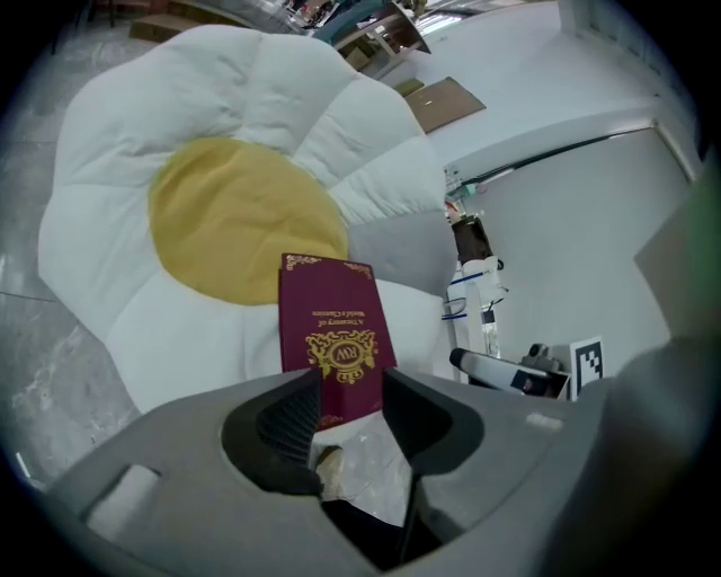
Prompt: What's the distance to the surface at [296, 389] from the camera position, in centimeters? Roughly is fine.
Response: Approximately 7 centimeters

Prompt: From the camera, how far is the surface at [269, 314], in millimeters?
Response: Approximately 226 millimeters

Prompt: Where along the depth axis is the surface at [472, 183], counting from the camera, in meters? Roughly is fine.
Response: Approximately 0.90 meters

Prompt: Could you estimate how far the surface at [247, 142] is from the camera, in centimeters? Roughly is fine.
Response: Approximately 25 centimeters

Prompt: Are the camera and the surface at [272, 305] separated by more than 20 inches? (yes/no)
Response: No

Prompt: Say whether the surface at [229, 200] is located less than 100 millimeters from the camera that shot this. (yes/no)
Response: No

